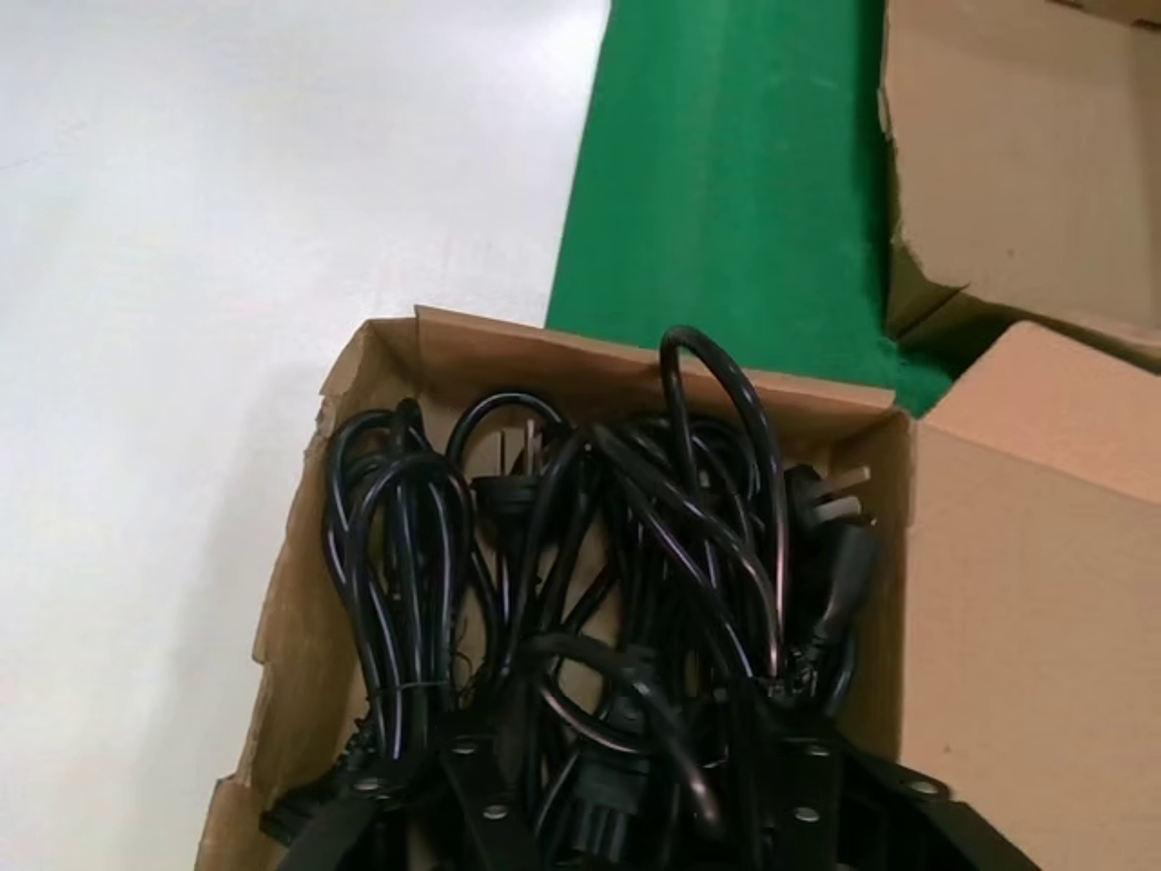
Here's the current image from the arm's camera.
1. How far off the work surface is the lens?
around 27.8 cm
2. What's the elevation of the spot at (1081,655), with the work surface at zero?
around 3.0 cm
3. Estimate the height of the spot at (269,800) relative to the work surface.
around 3.4 cm
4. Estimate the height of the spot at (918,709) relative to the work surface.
around 4.7 cm
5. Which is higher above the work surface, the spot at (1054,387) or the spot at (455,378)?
the spot at (1054,387)
